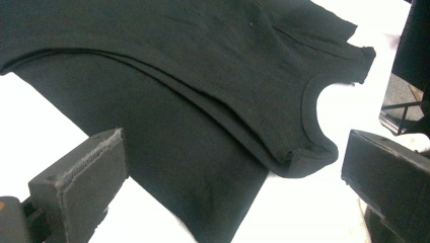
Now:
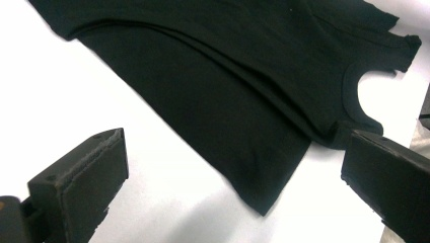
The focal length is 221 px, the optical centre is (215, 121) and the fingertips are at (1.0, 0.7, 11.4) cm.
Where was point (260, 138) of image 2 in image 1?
[217, 171]
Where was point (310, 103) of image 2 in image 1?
[268, 129]
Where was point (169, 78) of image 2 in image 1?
[119, 111]
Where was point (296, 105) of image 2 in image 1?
[254, 133]
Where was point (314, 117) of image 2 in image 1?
[272, 144]
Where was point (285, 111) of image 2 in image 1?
[242, 141]
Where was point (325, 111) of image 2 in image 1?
[283, 136]
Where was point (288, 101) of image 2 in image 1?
[246, 128]
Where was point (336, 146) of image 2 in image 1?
[292, 176]
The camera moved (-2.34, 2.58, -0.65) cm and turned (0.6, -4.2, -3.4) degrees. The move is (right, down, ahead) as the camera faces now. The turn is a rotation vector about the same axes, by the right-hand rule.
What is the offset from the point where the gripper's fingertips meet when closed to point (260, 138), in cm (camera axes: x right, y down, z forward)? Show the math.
Same point in image 1: (217, 171)
Lens distortion: small
With the camera's turn undone = (217, 171) rotated by (-0.6, 4.2, 3.4) degrees = (230, 174)
Shift in y = 174 - 138 = 36 px
Pixels from centre = 174 - 121 = 53 px
Depth = (focal length * move down - pixels from centre * move ahead) / shift = (221 * 2.58 - 53 * (-0.65)) / 36 = (570.18 - (-34.45)) / 36 = 604.63 / 36 = 16.8 cm
Right of the camera = (x - centre x) * depth / focal length = (260 - 215) * 16.8 / 221 = 3.4 cm
Down from the camera = (y - centre y) * depth / focal length = (138 - 121) * 16.8 / 221 = 1.3 cm
Offset = (right, down, depth) - fingertips = (3.4, 1.3, 16.8) - (1.0, 0.7, 11.4) = (2.4, 0.6, 5.4) cm
Would the fingertips close on that exact spot? no
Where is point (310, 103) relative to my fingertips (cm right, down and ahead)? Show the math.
Same point in image 1: (268, 129)
Lens distortion: small
With the camera's turn undone = (268, 129) rotated by (-0.6, 4.2, 3.4) degrees = (285, 135)
Shift in y = 135 - 103 = 32 px
Pixels from centre = 135 - 121 = 14 px
Depth = (focal length * move down - pixels from centre * move ahead) / shift = (221 * 2.58 - 14 * (-0.65)) / 32 = (570.18 - (-9.1)) / 32 = 579.28 / 32 = 18.1 cm
Right of the camera = (x - centre x) * depth / focal length = (310 - 215) * 18.1 / 221 = 7.8 cm
Down from the camera = (y - centre y) * depth / focal length = (103 - 121) * 18.1 / 221 = -1.5 cm
Offset = (right, down, depth) - fingertips = (7.8, -1.5, 18.1) - (1.0, 0.7, 11.4) = (6.8, -2.2, 6.7) cm
Would the fingertips close on that exact spot? no
